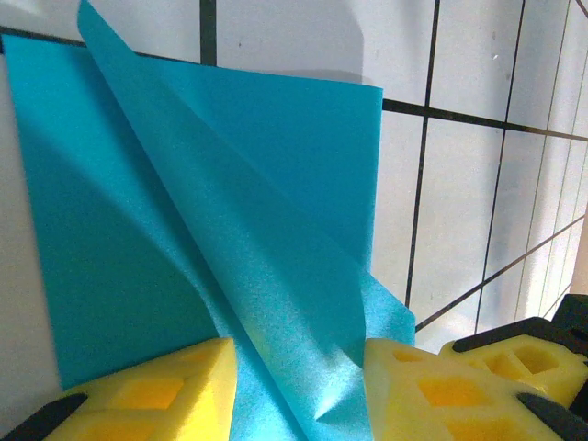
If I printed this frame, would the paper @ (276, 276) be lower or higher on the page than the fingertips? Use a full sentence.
The paper @ (276, 276) is higher in the frame.
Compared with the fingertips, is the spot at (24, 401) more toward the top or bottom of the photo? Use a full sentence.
The spot at (24, 401) is closer to the bottom edge than the fingertips.
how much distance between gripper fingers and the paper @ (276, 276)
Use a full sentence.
The Euclidean distance from the gripper fingertips to the paper @ (276, 276) is 23 mm.
